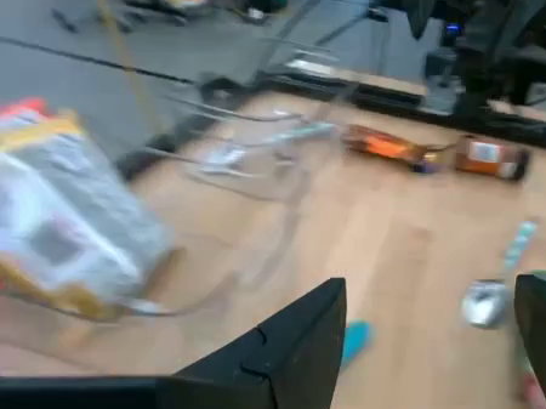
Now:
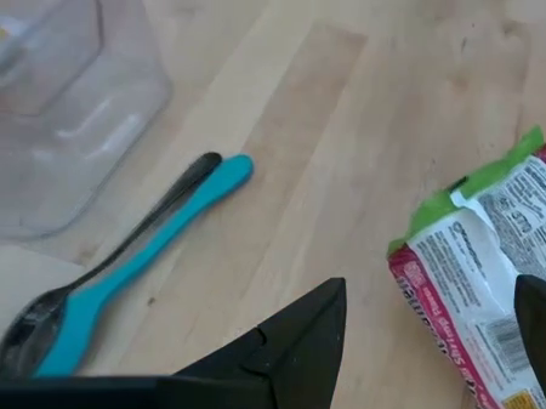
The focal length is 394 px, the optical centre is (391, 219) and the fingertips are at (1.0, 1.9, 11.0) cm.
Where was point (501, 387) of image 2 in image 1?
out of view
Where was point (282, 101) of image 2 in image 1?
[380, 278]
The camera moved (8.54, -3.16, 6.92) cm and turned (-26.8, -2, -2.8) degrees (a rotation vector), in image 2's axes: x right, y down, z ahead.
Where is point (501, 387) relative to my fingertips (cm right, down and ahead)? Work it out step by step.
Same point in image 1: out of view, so can't triangulate
Depth ~ 18.8 cm
Right of the camera = (x - centre x) * depth / focal length = (501 - 391) * 18.8 / 394 = 5.2 cm
Down from the camera = (y - centre y) * depth / focal length = (387 - 219) * 18.8 / 394 = 8.0 cm
From the fingertips = (right, down, depth) - fingertips = (5.2, 8.0, 18.8) - (1.0, 1.9, 11.0) = (4.2, 6.1, 7.8) cm
If I closed now, would that point be between the fingertips? no
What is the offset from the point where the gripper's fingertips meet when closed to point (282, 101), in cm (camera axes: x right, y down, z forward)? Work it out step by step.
Same point in image 1: (380, 278)
Lens distortion: small
Without the rotation = (380, 278) rotated by (26.8, 2, 2.8) degrees = (396, 89)
Parallax in x = 396 - 282 = 114 px
Pixels from centre = 396 - 391 = 5 px
Depth = (focal length * move right - pixels from centre * move ahead) / parallax = (394 * 8.54 - 5 * 6.92) / 114 = (3364.76 - 34.6) / 114 = 3330.16 / 114 = 29.2 cm
Right of the camera = (x - centre x) * depth / focal length = (282 - 391) * 29.2 / 394 = -8.1 cm
Down from the camera = (y - centre y) * depth / focal length = (101 - 219) * 29.2 / 394 = -8.7 cm
From the fingertips = (right, down, depth) - fingertips = (-8.1, -8.7, 29.2) - (1.0, 1.9, 11.0) = (-9.1, -10.6, 18.2) cm
If I closed now, would that point be between the fingertips? no
